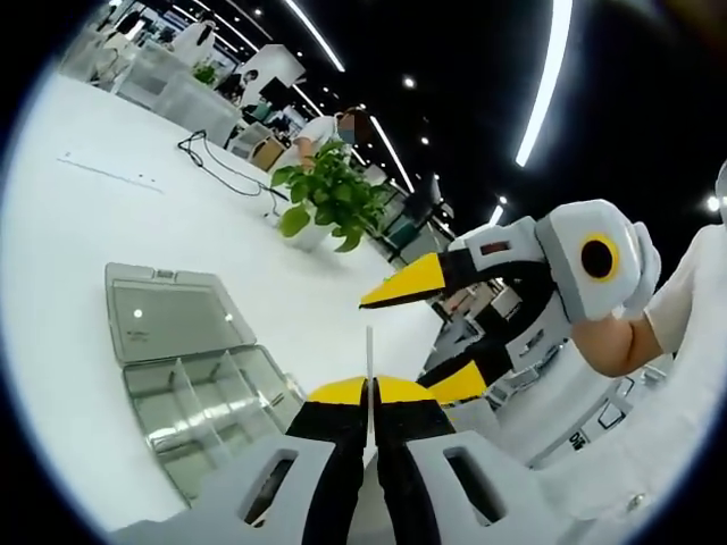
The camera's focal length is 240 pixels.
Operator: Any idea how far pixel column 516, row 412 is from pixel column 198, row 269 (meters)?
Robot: 2.587m.
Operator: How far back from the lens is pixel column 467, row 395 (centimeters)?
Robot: 10.9cm.
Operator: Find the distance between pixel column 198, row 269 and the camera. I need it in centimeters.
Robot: 29.0cm.
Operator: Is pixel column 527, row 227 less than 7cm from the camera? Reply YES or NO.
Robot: NO.
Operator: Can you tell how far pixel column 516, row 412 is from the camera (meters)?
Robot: 1.692m.
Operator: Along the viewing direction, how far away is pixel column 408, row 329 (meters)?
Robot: 0.868m.
